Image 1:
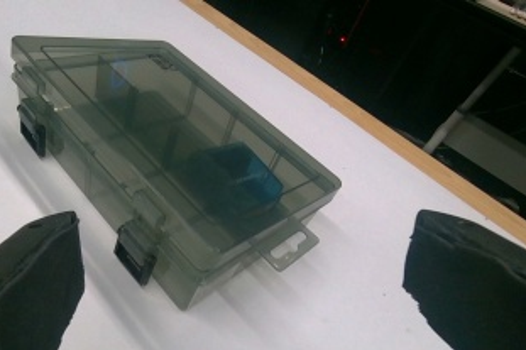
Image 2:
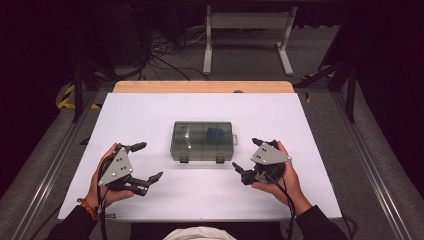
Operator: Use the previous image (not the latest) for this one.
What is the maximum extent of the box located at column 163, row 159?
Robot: About 217 mm, I think.
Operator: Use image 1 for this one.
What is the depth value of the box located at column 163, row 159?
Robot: Looks like 272 mm.
